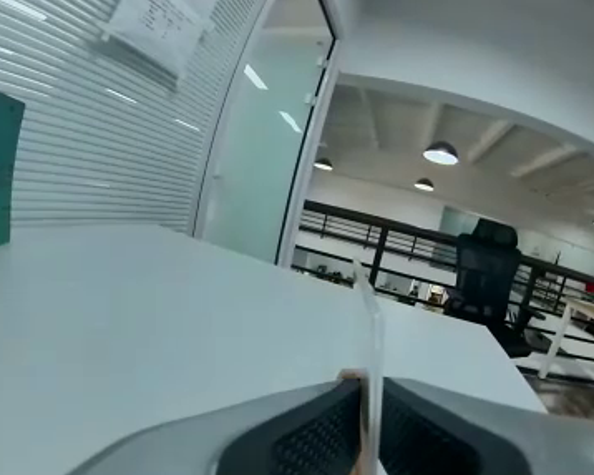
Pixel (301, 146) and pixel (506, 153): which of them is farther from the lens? Pixel (506, 153)
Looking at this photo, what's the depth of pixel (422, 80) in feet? 5.6 feet
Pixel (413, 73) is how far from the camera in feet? 5.7 feet
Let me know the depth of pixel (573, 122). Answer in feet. 3.9 feet
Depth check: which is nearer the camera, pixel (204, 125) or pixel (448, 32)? Pixel (204, 125)
